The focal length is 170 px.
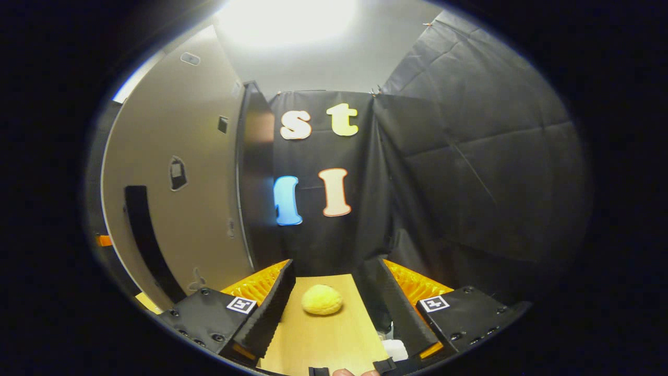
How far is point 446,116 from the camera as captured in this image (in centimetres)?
29.1

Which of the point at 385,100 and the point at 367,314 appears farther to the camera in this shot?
the point at 385,100

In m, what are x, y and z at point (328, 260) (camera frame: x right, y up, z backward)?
(-0.029, -0.343, -0.669)

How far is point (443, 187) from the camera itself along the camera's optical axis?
0.362 metres

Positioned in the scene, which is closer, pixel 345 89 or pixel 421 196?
pixel 421 196

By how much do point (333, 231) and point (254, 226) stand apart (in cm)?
40.0

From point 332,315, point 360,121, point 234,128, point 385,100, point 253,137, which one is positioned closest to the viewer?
point 234,128

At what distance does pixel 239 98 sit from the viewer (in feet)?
0.815

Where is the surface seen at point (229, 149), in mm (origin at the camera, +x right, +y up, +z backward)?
(-195, 89, -250)

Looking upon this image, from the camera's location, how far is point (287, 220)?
60.7 cm

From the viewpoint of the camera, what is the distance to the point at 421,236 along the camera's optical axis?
485 millimetres

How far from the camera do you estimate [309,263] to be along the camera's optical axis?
2.142 ft

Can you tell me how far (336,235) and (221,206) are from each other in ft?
1.710

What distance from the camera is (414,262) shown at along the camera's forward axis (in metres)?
0.524

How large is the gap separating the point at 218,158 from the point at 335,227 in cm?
54.6

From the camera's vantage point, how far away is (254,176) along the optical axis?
0.345m

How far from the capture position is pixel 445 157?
1.100ft

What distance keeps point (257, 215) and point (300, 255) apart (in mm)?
385

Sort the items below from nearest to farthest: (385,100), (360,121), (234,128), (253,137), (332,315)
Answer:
(234,128) < (253,137) < (332,315) < (385,100) < (360,121)

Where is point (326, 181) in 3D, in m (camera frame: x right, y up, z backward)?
(-0.035, 0.047, -0.663)

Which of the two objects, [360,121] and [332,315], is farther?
[360,121]

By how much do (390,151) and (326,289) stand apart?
0.622 m

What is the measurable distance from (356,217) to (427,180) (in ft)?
1.179
